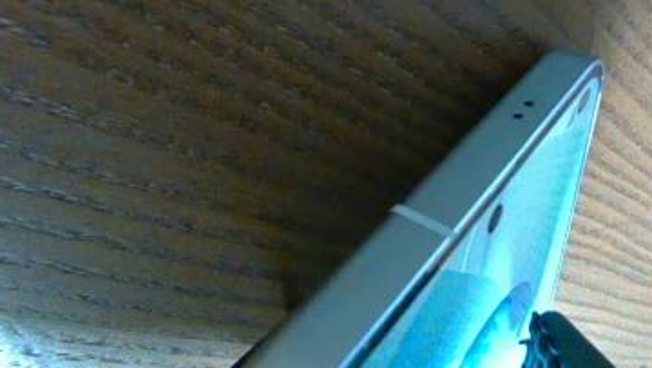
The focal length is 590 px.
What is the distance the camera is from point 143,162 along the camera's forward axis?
69 mm

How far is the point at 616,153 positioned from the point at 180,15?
0.276 ft

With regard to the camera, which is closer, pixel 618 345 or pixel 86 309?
pixel 86 309

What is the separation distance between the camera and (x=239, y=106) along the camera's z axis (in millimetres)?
69

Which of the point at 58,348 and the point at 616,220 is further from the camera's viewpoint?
the point at 616,220

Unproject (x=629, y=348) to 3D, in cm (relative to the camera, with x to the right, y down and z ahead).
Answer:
(9.3, 5.1, 17.3)

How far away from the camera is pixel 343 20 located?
0.220 feet

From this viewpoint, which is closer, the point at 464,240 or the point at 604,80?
the point at 464,240

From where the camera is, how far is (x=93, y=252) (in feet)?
0.24

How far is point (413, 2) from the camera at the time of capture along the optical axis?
0.226 ft

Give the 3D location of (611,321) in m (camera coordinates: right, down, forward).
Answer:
(0.077, 0.038, 0.153)

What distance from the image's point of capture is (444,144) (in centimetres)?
8.6

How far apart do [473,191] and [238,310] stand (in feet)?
0.14

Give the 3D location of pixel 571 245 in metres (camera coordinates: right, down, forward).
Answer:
(0.052, 0.013, 0.119)

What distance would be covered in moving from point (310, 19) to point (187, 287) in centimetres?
4.0

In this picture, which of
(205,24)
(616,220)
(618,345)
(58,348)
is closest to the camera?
(205,24)

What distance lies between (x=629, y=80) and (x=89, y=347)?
0.09 metres

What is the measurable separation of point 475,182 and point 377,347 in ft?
0.07

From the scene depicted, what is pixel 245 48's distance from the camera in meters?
0.07

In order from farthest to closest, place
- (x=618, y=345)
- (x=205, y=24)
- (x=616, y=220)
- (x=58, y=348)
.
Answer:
1. (x=618, y=345)
2. (x=616, y=220)
3. (x=58, y=348)
4. (x=205, y=24)

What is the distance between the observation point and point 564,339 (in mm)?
79

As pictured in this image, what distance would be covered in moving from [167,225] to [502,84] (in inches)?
1.94

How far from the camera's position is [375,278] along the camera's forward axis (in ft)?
0.20
